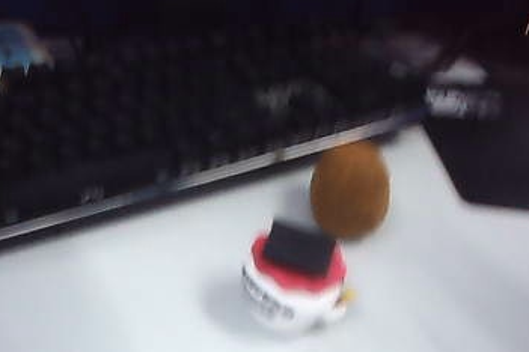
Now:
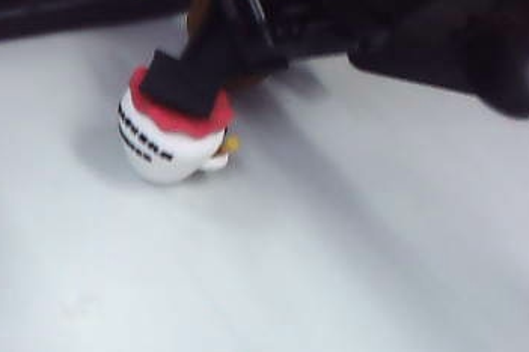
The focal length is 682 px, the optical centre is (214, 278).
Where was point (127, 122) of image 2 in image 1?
[251, 283]
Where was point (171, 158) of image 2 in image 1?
[291, 312]
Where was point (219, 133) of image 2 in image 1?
[336, 286]
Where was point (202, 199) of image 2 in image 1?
[324, 346]
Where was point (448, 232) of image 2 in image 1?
out of view
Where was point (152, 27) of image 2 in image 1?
[268, 189]
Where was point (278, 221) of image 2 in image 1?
out of view
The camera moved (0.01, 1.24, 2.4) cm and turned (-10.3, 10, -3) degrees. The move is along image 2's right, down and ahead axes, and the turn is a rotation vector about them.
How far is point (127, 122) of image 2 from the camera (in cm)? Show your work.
Match in image 1: (251, 283)
Lens distortion: small
Corrected for the turn = (251, 283) rotated by (10.3, -10, 3) degrees = (134, 157)
Disparity in y = 157 - 122 = 35 px
Pixels from centre = 157 - 278 = -121 px
Depth = (focal length * move down - pixels from centre * move ahead) / disparity = (682 * 1.24 - (-121) * 2.4) / 35 = (845.68 - (-290.4)) / 35 = 1136.08 / 35 = 32.5 cm
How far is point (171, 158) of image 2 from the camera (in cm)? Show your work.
Match in image 1: (291, 312)
Lens distortion: small
Corrected for the turn = (291, 312) rotated by (10.3, -10, 3) degrees = (173, 190)
Disparity in y = 190 - 158 = 32 px
Pixels from centre = 190 - 278 = -88 px
Depth = (focal length * move down - pixels from centre * move ahead) / disparity = (682 * 1.24 - (-88) * 2.4) / 32 = (845.68 - (-211.2)) / 32 = 1056.88 / 32 = 33.0 cm
